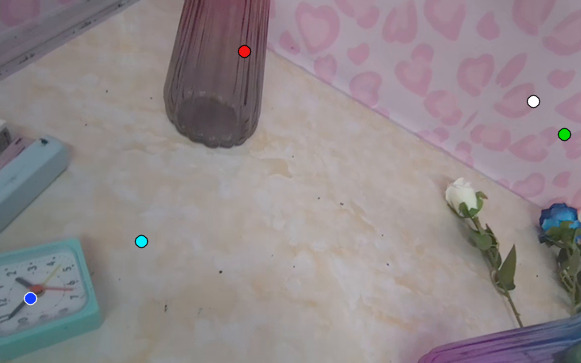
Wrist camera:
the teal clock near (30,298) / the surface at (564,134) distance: 729 mm.
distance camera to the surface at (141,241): 323 mm.
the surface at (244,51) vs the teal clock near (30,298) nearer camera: The teal clock near (30,298).
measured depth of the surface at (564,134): 531 mm.
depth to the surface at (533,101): 522 mm.
